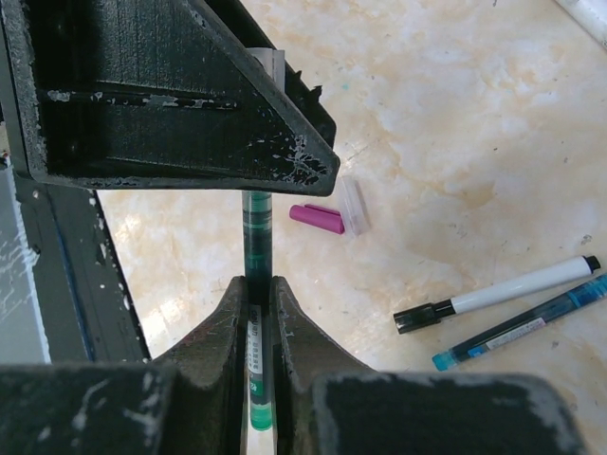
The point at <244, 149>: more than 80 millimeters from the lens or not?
yes
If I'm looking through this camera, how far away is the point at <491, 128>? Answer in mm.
252
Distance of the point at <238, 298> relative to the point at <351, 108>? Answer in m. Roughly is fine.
0.22
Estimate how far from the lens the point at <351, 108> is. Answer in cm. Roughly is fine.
30
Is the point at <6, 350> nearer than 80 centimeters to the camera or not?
yes
